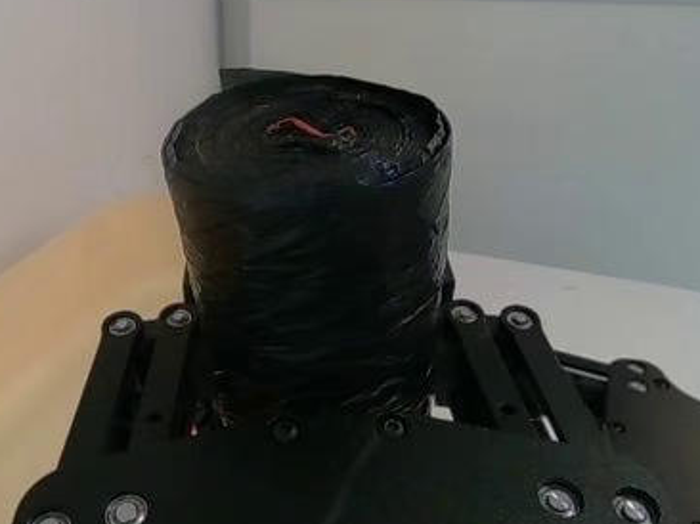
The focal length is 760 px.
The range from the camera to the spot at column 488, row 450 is 12 cm.
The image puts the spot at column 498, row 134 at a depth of 79 cm.
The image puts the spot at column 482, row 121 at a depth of 79 cm.
